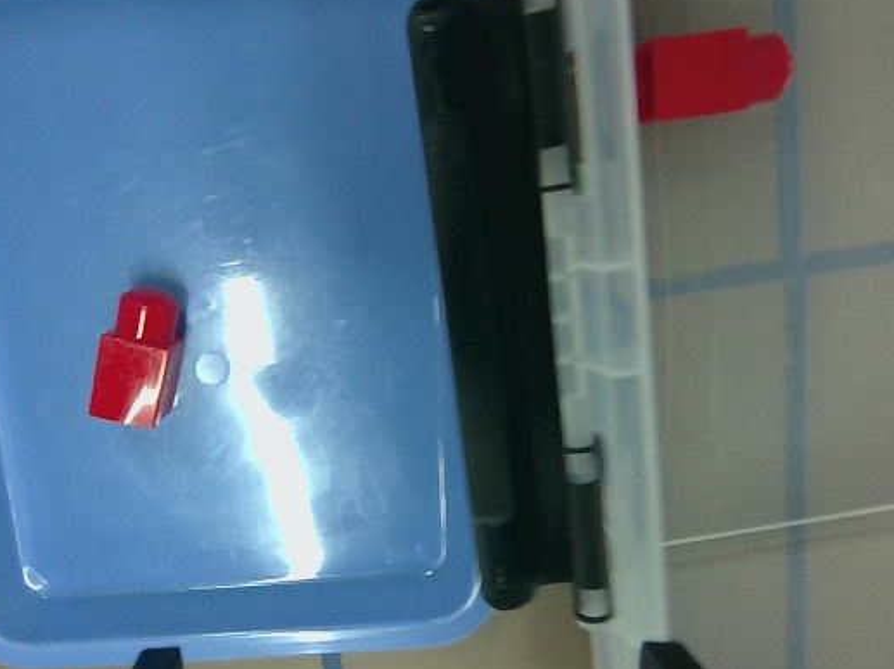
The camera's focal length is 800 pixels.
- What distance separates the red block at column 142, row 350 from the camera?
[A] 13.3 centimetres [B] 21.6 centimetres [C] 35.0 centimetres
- C
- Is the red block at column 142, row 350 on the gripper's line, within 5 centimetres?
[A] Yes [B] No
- B
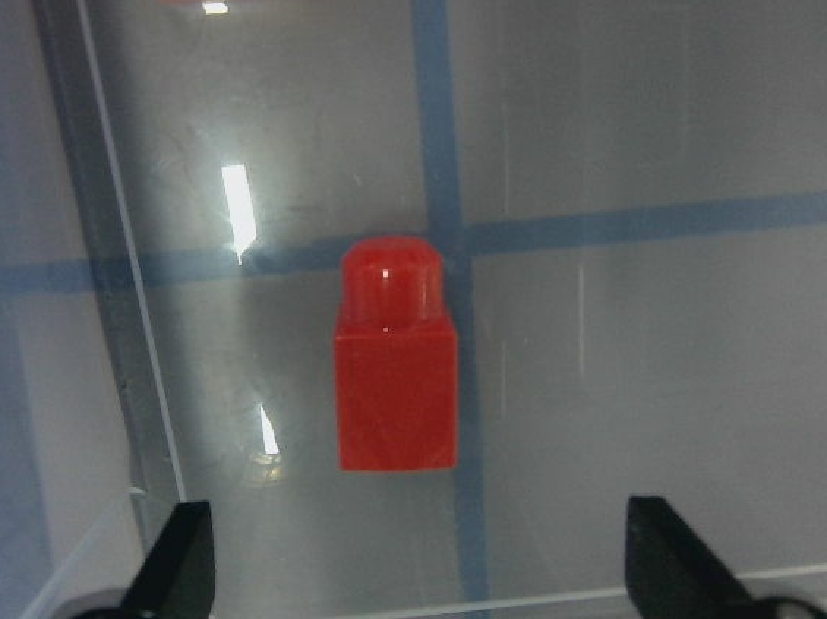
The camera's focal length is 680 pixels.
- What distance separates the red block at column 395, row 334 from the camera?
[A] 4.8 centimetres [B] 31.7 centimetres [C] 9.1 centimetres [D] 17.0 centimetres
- D
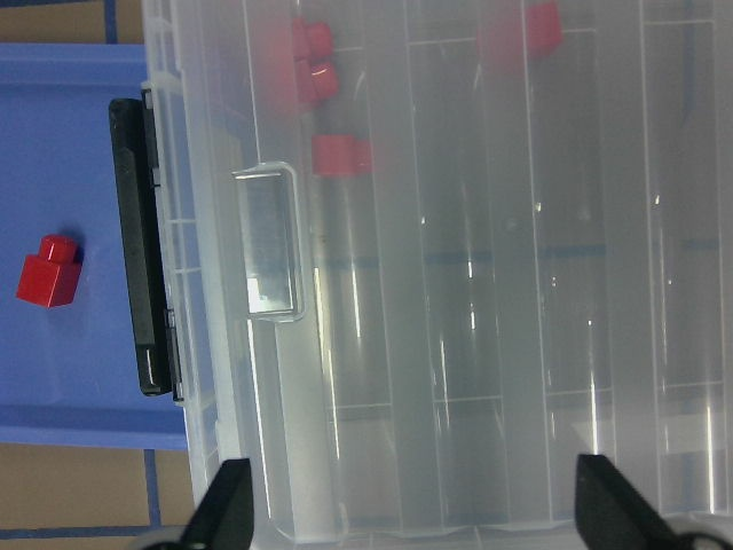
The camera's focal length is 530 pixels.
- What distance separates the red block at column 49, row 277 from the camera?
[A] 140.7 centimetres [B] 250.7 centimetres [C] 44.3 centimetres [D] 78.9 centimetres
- C
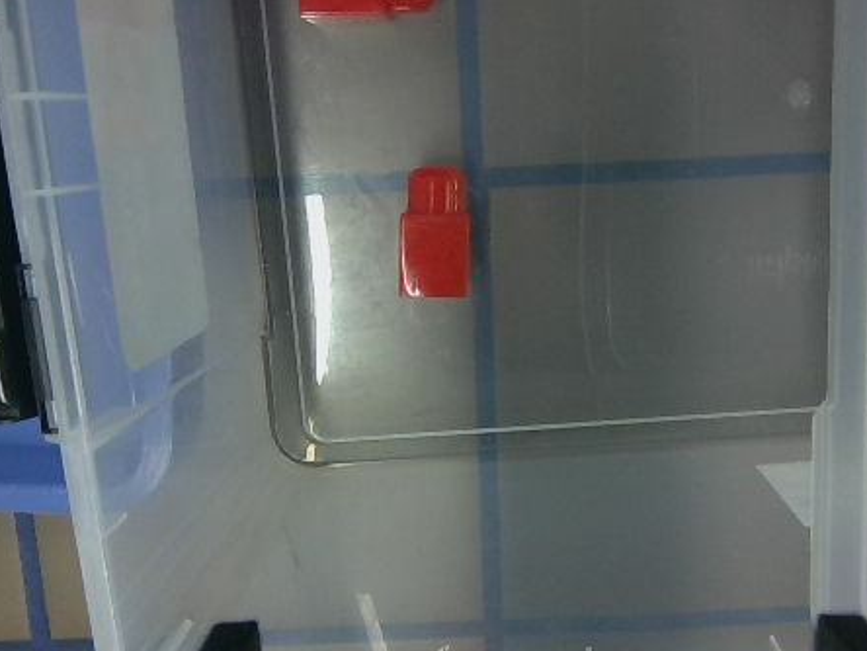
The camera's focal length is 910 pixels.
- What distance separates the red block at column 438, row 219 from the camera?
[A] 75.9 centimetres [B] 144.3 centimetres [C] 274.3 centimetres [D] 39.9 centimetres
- D
